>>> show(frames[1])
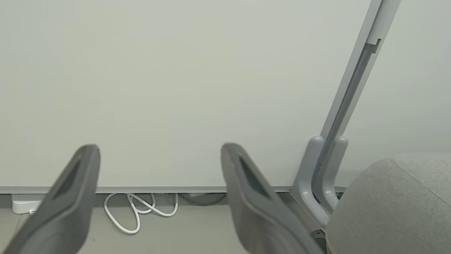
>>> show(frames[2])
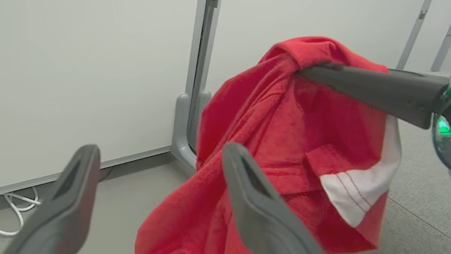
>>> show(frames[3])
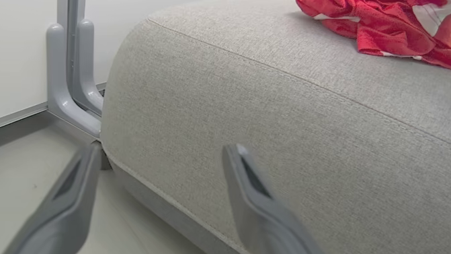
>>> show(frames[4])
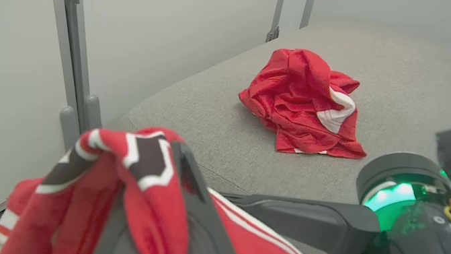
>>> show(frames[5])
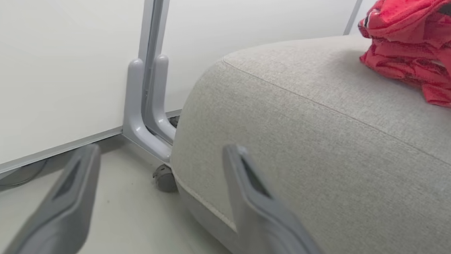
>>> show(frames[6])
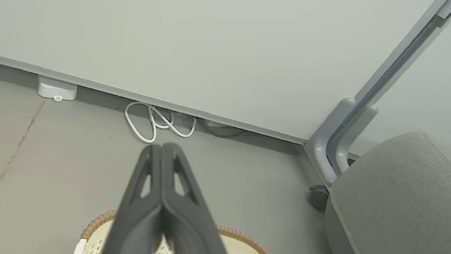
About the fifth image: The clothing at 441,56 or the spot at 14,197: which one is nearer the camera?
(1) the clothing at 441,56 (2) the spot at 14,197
1

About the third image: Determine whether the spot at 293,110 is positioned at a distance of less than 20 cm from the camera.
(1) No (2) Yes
1

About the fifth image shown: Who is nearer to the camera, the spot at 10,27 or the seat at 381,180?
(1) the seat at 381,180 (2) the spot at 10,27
1

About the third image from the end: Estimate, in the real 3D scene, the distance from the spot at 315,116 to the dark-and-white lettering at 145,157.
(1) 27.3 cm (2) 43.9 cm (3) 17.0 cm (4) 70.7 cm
2

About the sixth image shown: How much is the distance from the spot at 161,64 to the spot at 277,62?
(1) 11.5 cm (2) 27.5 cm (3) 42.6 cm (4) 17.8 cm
2

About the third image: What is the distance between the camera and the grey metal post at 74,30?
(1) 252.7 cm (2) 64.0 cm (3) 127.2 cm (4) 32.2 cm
2

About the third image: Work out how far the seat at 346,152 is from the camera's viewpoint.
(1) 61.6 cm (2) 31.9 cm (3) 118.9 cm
2

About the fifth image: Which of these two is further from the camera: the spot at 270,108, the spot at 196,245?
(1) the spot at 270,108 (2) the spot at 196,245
2

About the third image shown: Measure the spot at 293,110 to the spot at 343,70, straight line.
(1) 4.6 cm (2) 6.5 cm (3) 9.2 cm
2

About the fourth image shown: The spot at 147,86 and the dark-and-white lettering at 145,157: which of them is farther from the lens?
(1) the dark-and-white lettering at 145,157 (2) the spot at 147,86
2

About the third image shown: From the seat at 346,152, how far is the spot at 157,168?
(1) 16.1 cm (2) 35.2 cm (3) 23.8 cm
3

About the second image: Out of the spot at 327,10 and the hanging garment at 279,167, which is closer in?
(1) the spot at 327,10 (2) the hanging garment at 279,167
2

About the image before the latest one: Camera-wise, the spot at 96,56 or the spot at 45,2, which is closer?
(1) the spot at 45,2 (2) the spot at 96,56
1

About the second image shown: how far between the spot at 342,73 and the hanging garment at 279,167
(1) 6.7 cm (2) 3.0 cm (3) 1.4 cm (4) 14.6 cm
1

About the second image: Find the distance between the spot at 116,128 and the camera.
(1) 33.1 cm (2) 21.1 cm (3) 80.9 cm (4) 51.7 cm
3

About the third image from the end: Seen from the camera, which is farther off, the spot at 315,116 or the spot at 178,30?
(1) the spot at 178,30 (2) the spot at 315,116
1

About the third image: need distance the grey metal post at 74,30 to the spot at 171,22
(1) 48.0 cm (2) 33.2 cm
2

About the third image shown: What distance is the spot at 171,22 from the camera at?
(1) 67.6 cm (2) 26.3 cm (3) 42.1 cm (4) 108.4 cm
3

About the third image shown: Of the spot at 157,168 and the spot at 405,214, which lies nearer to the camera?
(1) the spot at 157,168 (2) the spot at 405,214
2

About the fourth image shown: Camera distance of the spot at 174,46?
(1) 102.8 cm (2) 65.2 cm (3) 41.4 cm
1

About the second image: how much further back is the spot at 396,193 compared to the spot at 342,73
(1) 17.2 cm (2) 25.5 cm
2

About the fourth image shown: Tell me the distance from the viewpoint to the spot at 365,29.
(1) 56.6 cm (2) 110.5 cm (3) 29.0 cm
2

